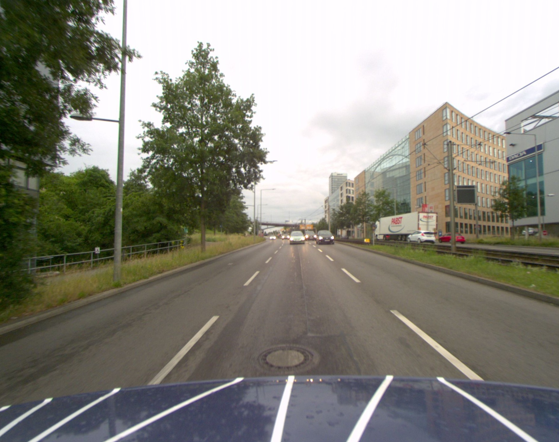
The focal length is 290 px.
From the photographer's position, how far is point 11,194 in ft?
16.7

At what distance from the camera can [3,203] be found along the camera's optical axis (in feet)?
16.5

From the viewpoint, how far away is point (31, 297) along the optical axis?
5693mm

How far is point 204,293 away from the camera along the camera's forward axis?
26.3 feet

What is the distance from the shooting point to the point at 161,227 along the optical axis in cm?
3267

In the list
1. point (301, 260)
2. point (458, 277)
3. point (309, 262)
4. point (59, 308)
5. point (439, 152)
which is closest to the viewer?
point (59, 308)

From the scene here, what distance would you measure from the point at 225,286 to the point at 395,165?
19.8 meters

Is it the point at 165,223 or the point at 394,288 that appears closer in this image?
the point at 394,288

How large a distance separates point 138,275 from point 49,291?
10.7 feet

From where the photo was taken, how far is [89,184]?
48.2 m

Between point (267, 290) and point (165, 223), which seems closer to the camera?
point (267, 290)

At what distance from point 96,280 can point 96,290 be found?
1.37m

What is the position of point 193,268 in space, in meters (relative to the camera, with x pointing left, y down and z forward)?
(3.85, 2.14, 13.19)

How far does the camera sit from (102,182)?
48.9 metres

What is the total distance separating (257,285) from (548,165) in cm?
4697

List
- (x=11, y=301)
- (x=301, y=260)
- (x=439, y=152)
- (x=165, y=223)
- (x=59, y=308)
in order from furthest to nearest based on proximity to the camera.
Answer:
(x=439, y=152), (x=165, y=223), (x=301, y=260), (x=59, y=308), (x=11, y=301)

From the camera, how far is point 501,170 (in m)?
75.4

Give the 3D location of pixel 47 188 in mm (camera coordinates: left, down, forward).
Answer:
(5896, -811, 7730)

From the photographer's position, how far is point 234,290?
8.51 m

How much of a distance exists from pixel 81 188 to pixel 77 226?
57.5 ft

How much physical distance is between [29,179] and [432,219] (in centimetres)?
3883

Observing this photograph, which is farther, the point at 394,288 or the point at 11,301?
the point at 394,288

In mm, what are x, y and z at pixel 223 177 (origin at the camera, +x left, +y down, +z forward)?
(3452, -2694, 18368)
